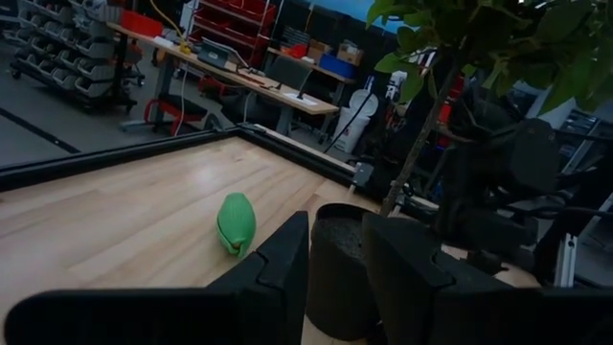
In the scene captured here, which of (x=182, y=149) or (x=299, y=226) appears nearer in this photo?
(x=299, y=226)

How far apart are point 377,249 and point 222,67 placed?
258.6cm

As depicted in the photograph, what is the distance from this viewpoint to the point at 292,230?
8.7 cm

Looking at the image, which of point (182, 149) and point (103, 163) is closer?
point (103, 163)

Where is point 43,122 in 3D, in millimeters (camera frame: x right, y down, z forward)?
(-2160, -433, 2497)

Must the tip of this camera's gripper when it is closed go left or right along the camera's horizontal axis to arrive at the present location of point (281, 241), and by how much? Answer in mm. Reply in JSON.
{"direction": "left", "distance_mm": 17}

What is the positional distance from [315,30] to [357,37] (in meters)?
0.56

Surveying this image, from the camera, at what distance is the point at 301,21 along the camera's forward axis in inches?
158.91

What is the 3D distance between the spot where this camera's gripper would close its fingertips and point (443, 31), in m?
0.20

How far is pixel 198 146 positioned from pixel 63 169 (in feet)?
0.88

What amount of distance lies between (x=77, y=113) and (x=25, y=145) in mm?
857

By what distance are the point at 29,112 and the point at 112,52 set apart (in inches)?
37.77

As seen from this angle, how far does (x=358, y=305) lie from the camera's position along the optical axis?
0.29 metres

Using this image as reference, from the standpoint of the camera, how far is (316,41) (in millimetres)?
4018

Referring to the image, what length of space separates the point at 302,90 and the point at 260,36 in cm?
188.9

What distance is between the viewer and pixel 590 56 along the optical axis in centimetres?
20.1

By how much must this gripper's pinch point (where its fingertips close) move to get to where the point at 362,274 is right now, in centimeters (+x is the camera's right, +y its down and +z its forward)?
(3.6, 6.6, 15.8)

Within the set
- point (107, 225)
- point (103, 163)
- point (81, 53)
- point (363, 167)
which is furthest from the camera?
point (81, 53)

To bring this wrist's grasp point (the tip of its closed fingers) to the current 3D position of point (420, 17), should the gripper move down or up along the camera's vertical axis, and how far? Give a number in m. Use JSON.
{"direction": "up", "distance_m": 0.143}

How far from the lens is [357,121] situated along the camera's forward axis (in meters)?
3.78

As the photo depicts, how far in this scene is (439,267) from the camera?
66mm

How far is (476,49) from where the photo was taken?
9.23 inches

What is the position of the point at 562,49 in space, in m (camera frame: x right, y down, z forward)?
(0.171, -0.085, 0.207)

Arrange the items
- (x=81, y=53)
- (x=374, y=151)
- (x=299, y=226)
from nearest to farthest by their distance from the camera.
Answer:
(x=299, y=226)
(x=374, y=151)
(x=81, y=53)

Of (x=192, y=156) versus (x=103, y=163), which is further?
(x=192, y=156)

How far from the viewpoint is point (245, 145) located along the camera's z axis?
74.1 cm

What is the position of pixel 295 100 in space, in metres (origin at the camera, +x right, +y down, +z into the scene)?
(-0.098, -0.544, 2.245)
